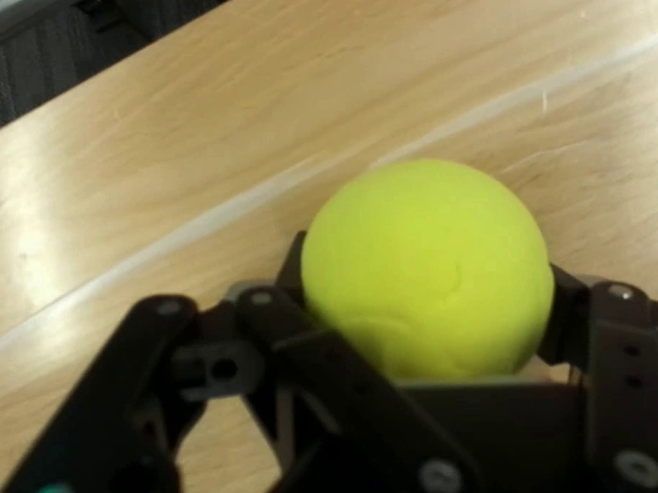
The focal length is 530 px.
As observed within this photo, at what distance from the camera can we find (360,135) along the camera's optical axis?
0.527 ft

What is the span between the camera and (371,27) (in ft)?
0.52

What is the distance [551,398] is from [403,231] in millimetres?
47

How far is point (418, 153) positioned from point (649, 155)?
0.07 metres

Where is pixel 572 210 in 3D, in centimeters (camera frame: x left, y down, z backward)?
(-7.3, -1.1, -15.8)

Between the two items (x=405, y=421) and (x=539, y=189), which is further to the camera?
(x=539, y=189)

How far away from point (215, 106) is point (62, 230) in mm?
63

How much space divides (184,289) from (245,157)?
0.05 m

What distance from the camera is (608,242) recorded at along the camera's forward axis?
0.16m

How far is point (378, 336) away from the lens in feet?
0.39

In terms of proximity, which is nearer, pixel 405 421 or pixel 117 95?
pixel 405 421

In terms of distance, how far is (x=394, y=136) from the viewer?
160mm

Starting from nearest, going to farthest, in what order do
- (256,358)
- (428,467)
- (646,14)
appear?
1. (428,467)
2. (256,358)
3. (646,14)

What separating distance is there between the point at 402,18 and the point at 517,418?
0.391 ft

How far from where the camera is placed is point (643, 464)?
7.1 cm

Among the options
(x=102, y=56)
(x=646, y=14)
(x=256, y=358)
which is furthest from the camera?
(x=102, y=56)

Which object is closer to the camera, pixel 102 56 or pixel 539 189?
pixel 539 189

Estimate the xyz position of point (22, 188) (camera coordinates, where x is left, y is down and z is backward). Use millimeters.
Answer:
(97, -19, -168)

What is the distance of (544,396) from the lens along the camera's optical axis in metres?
0.09

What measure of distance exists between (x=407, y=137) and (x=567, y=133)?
47 mm

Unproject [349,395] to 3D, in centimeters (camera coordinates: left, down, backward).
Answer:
(-0.3, 2.4, -8.4)

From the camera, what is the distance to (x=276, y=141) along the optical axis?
6.38 inches

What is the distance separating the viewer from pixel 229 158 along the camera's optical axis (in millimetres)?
163
